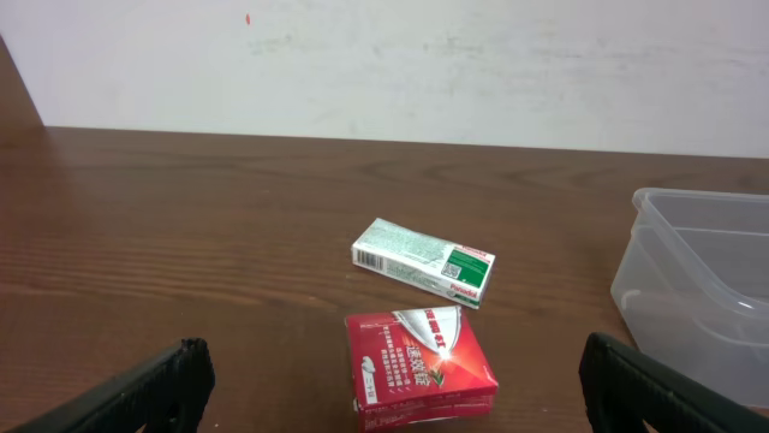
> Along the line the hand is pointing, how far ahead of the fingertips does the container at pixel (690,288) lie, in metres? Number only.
0.12
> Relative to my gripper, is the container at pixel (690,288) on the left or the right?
right
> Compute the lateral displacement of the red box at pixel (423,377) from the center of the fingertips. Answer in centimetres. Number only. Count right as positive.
2
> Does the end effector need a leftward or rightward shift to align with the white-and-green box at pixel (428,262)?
right
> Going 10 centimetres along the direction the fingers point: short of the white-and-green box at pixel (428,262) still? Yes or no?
yes
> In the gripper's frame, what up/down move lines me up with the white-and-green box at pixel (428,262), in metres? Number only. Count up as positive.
-0.11
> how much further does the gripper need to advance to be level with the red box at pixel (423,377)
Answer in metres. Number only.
0.10
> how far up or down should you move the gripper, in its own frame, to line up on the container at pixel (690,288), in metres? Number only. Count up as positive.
-0.07
